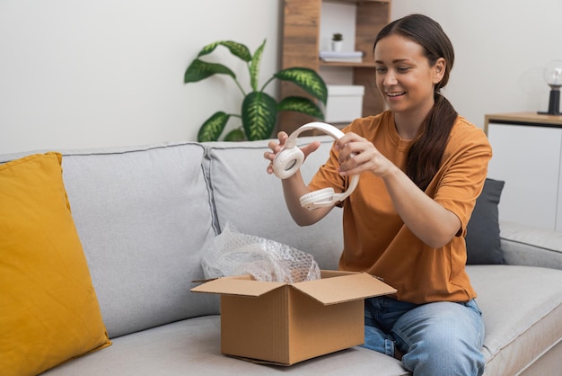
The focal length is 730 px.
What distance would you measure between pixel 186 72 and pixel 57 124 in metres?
0.75

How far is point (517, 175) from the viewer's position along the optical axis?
3625mm

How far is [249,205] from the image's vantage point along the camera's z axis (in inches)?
79.4

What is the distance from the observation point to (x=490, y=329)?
1840 mm

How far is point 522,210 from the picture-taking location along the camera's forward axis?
12.0 ft

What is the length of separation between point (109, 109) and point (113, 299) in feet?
6.29

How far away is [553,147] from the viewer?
3.47m

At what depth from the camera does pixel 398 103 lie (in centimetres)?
172

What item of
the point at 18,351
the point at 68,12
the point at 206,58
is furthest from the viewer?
the point at 206,58

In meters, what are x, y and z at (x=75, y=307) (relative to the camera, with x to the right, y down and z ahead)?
(-0.42, 0.24, 1.48)

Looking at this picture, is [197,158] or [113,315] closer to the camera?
[113,315]

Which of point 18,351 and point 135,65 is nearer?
point 18,351

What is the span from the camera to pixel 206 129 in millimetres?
3709

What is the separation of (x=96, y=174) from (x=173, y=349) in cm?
45

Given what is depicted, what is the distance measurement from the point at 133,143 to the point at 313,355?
7.57 ft

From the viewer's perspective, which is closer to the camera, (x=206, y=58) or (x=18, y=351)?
(x=18, y=351)

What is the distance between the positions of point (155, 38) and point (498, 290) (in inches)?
87.2

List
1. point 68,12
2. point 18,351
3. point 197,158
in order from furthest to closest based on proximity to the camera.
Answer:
point 68,12
point 197,158
point 18,351

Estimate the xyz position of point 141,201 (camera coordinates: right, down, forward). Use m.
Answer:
(-0.34, 0.03, 1.79)

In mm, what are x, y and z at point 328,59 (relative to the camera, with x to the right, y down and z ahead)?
(269, -729, 4156)

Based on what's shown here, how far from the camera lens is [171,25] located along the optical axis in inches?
143

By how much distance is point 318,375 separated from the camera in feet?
4.77

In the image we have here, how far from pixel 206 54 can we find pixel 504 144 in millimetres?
1574
